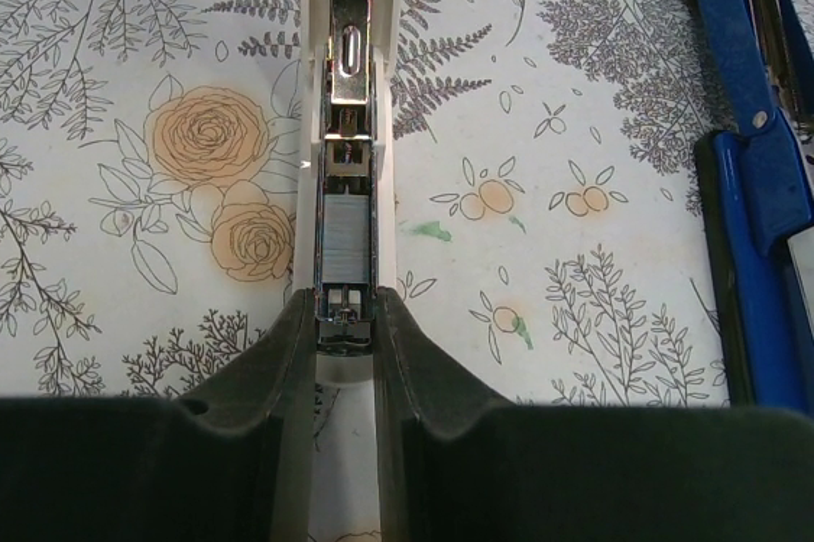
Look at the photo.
**For the stapler @ (753, 168), what's the left/right correction for the gripper? Roughly is fine.**
Right 14cm

**The stapler @ (753, 168): how far in front of the fingers, along the direction the hand points? Roughly is fine.**
6cm

